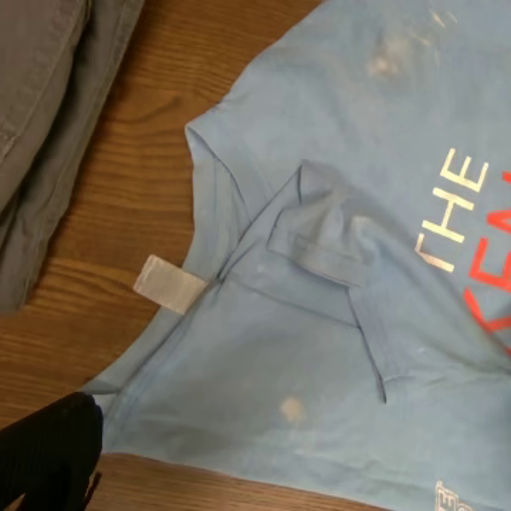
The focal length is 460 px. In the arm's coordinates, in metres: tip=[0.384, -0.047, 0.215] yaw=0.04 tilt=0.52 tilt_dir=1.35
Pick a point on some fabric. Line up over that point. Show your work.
Fabric: at (457, 190)
Spot straight below the gripper: (273, 321)
Offset right in the image ≈ 0.132 m
Offset up in the image ≈ 0.094 m
Image right, in the arm's axes = (cos(yaw), sin(yaw)) = (cos(0.04), sin(0.04)) = (0.999, 0.040)
Image up, in the arm's axes = (-sin(yaw), cos(yaw)) = (-0.040, 0.999)
Move = offset right × image right + offset up × image up = 0.132 × (0.999, 0.040) + 0.094 × (-0.040, 0.999) = (0.128, 0.099) m
Goal = tip + move = (0.384, -0.047) + (0.128, 0.099) = (0.512, 0.052) m
Distance to move = √(0.128² + 0.099²) = 0.162 m
Lined up before moving (within 0.02 m)? 0.162 ≥ 0.02, so no
